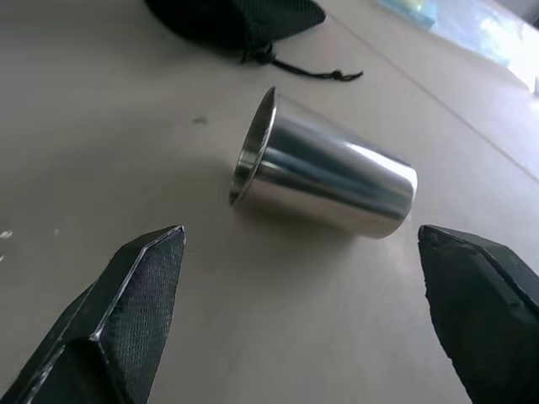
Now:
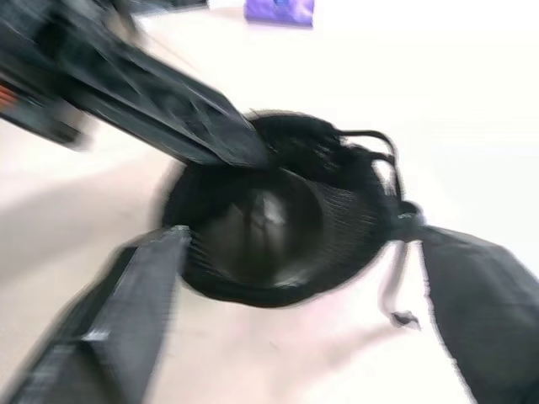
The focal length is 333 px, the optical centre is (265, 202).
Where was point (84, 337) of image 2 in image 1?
on the gripper
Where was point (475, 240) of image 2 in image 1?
on the gripper
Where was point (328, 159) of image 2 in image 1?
out of view
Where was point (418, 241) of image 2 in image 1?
on the gripper
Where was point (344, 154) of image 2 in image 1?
out of view
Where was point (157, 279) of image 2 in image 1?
on the gripper
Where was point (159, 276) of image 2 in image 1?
on the gripper
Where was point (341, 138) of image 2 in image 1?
out of view
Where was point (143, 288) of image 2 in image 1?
on the gripper
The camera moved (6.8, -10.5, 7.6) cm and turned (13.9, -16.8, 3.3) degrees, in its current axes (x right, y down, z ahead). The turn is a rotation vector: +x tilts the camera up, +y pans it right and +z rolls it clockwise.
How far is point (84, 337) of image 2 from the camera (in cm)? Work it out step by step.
In image 1: it moves with the camera, so can't triangulate
Depth ≈ 5.4 cm
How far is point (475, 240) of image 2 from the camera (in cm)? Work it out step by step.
In image 1: it moves with the camera, so can't triangulate
Depth ≈ 7.6 cm
